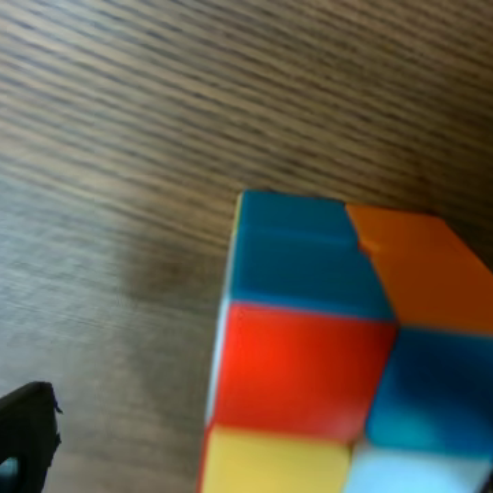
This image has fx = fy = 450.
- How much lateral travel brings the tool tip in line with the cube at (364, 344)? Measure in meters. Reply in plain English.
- Seen from the wrist camera, the cube at (364, 344) is offset from the fingertips by 0.015 m to the right.
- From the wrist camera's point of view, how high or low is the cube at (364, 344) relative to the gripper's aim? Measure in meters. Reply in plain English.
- On the wrist cam picture, the cube at (364, 344) is away from where the fingers aim, vertically, by 0.031 m up.
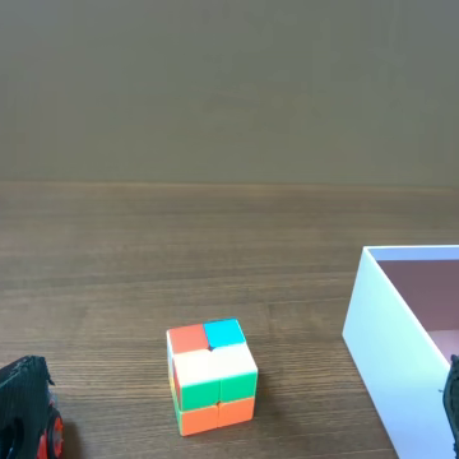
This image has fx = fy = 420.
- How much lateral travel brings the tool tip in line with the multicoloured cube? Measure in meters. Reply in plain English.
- Seen from the wrist camera, the multicoloured cube is offset from the fingertips by 0.022 m to the left.
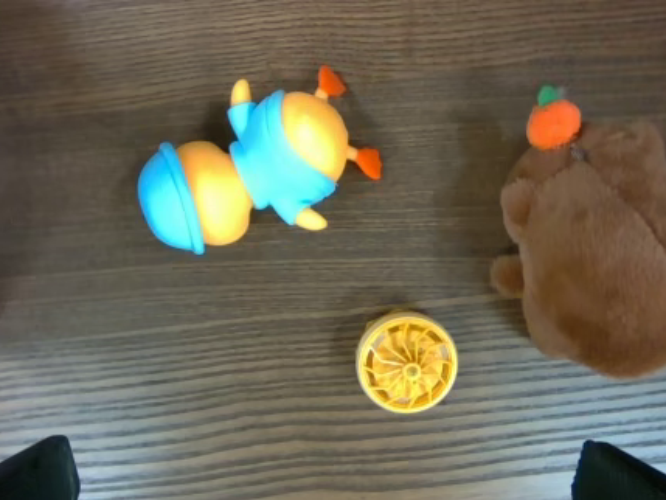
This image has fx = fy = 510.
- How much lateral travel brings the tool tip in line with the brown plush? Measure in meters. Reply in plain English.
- Seen from the wrist camera, the brown plush is offset from the fingertips by 0.112 m to the right.
